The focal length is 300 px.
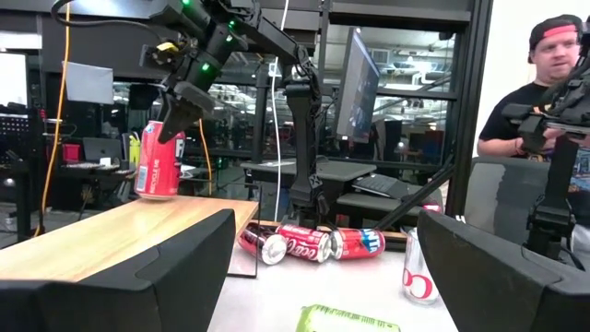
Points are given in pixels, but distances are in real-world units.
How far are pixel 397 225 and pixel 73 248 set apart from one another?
821 mm

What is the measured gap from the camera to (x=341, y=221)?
1080mm

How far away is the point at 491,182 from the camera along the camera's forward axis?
3.875ft

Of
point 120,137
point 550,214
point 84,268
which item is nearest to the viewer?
point 84,268

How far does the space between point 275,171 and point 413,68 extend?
7.797 ft

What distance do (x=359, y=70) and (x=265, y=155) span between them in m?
0.56

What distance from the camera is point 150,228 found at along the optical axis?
36.3 centimetres

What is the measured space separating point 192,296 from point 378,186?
1.20 m

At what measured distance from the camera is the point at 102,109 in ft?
10.93

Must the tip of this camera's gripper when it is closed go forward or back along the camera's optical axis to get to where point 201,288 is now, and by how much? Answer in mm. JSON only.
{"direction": "back", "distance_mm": 32}

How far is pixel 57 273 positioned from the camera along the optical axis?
239mm

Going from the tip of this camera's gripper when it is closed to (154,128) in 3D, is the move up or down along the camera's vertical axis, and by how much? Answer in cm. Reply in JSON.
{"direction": "up", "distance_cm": 8.4}

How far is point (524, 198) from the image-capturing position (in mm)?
1117

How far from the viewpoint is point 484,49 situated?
667 mm

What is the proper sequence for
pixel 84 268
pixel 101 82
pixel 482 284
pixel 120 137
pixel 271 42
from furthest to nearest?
pixel 101 82 > pixel 120 137 > pixel 271 42 > pixel 84 268 > pixel 482 284

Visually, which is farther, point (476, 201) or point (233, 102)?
point (233, 102)

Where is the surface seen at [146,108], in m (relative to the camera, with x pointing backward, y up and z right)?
(-3.412, 0.699, -1.740)

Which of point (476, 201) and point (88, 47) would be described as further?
point (88, 47)

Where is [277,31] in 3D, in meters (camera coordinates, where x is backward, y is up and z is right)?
(-0.580, 0.268, -0.038)

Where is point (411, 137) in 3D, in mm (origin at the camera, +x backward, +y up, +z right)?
(-3466, 364, 1327)

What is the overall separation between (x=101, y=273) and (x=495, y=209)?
137.9 cm

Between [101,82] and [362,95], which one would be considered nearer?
[362,95]

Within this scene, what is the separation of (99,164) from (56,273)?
245.4 centimetres

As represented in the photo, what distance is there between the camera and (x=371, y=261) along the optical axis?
2.272 feet

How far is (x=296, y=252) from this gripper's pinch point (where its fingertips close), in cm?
57.5

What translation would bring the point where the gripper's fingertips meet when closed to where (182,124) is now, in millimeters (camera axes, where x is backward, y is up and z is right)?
(-361, 90, -193)

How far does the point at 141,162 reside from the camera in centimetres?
48.4
